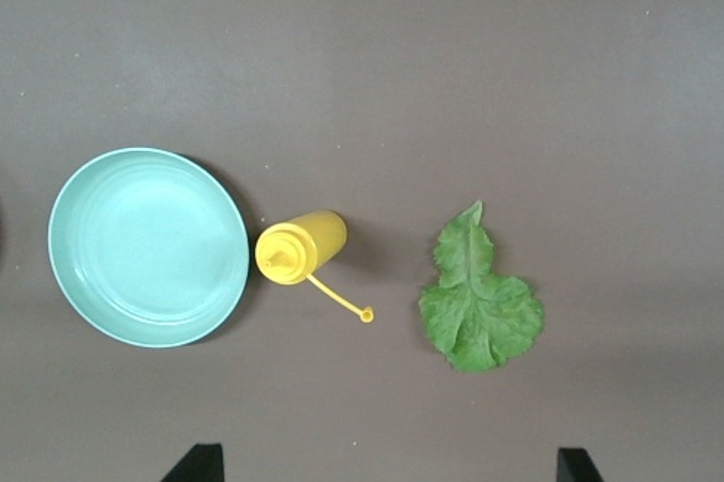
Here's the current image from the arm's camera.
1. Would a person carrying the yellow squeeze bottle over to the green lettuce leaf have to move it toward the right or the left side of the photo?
Right
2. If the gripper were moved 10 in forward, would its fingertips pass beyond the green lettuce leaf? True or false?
False
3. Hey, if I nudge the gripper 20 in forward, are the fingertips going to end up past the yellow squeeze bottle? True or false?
True
